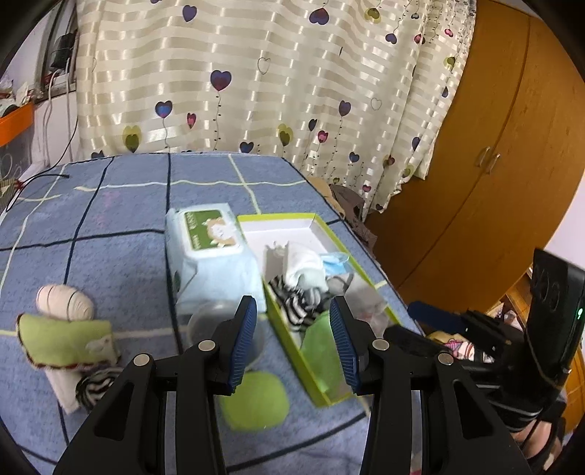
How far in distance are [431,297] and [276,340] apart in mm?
973

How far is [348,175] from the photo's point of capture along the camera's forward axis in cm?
96.7

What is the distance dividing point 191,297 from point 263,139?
608 mm

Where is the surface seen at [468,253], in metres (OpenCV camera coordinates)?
(0.753, 0.033, 0.734)

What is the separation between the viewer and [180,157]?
0.484 meters

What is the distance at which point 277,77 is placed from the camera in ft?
1.699

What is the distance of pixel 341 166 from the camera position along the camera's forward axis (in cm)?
92.2

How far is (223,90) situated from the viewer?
1.674ft

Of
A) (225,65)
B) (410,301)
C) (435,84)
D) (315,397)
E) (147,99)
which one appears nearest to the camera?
(315,397)

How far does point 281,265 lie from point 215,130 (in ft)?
1.694

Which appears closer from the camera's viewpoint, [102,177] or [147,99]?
[102,177]

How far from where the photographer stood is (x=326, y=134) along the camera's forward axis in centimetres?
75.6

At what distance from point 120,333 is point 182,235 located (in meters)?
0.135

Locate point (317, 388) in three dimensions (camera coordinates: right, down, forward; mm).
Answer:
(26, 140, 186)

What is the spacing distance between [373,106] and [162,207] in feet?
2.651

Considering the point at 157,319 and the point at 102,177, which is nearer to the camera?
the point at 157,319

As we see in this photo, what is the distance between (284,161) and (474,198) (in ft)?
2.546

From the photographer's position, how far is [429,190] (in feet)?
2.821

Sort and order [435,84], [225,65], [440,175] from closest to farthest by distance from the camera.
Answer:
[225,65], [435,84], [440,175]

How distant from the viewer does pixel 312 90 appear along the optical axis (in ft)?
1.841

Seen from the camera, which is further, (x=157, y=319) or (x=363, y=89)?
(x=363, y=89)

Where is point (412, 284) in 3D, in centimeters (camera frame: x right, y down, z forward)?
(60.9, 19.5, 99.7)

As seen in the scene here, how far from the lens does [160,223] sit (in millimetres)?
311
